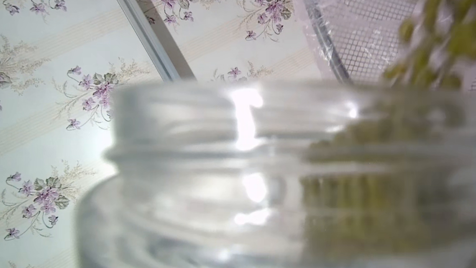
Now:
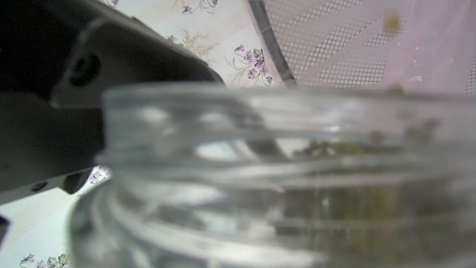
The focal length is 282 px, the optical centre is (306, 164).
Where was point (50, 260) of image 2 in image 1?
[37, 181]
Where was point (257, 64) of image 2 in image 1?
[268, 9]
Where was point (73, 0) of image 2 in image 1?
moved
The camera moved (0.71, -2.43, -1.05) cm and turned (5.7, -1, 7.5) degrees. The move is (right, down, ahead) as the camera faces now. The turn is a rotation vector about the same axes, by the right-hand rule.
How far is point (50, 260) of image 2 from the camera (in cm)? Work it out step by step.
Same point in image 1: (37, 181)
Lens distortion: small, but non-square pixels can throw off triangulation
Depth ≈ 54.1 cm
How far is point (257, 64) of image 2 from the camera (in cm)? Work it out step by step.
Same point in image 1: (268, 9)
Lens distortion: small, but non-square pixels can throw off triangulation
Depth ≈ 67.7 cm
